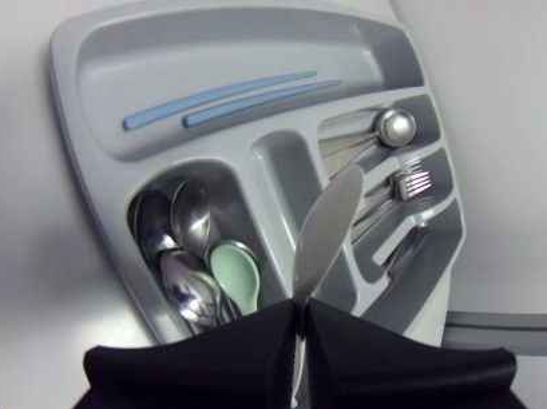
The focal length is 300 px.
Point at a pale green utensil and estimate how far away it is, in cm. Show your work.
Pixel: (232, 262)
Edges: (219, 285), (257, 266)
Span in pixels = √((257 − 219)² + (285 − 266)²) = 42 px
True span ≈ 2.3 cm
Distance = focal length × true span ÷ span in pixels = 300 × 2.3 ÷ 42 = 16.4 cm
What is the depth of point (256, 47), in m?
0.202
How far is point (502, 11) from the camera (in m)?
0.331
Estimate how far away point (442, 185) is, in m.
0.345
